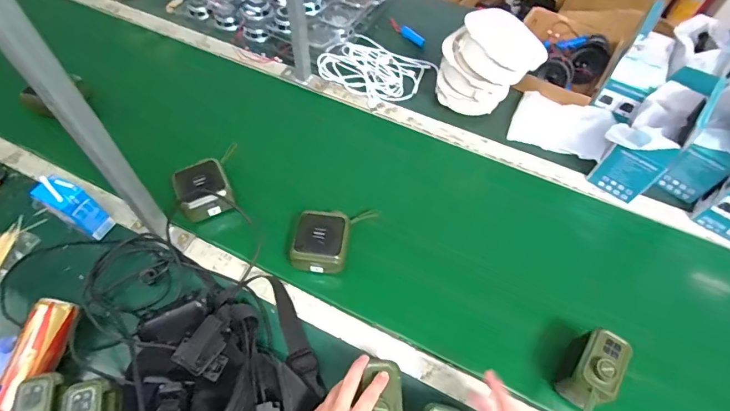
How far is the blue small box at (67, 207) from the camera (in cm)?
67.2
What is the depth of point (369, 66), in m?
0.914
